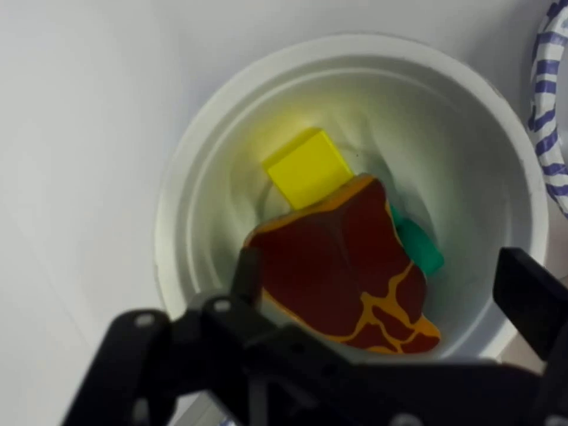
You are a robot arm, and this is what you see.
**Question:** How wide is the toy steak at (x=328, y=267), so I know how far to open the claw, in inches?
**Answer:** 2.4 inches

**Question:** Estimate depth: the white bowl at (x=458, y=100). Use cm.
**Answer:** That's 17.0 centimetres.

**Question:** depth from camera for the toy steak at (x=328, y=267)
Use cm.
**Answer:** Roughly 17.9 centimetres.

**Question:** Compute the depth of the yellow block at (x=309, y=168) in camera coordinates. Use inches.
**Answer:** Roughly 7.5 inches from the viewpoint.

